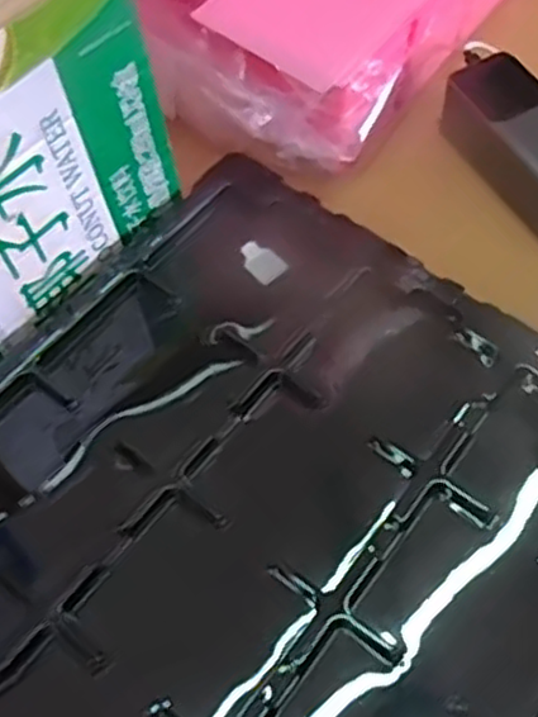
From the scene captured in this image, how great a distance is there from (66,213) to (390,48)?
9.08 inches

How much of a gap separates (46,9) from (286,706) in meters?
0.32

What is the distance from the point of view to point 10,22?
1.165 ft

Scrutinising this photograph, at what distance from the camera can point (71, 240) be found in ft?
1.54

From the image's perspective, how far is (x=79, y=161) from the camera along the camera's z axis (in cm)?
43.6

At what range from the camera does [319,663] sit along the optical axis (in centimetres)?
39.0

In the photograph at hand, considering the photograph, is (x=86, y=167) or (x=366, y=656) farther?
(x=86, y=167)

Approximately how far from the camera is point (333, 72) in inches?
17.35

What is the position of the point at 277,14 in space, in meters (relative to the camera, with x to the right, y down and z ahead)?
(0.005, -0.189, 0.452)

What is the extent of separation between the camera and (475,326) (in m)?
0.47

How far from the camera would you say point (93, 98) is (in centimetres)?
41.9

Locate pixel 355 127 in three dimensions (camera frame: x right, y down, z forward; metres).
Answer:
(0.056, -0.149, 0.528)

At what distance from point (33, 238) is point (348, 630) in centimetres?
25.2

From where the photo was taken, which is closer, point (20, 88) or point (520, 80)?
point (20, 88)

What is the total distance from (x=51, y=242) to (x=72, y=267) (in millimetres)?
27

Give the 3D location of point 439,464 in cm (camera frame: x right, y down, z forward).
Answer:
(8.7, 5.3, 41.8)

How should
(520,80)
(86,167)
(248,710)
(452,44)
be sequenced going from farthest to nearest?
1. (452,44)
2. (520,80)
3. (86,167)
4. (248,710)

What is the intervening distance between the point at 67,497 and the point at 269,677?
0.14 metres

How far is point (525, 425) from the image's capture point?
46.3 centimetres

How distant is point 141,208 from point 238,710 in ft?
0.90

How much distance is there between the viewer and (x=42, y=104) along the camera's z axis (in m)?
0.40

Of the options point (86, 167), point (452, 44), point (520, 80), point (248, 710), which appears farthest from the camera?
point (452, 44)
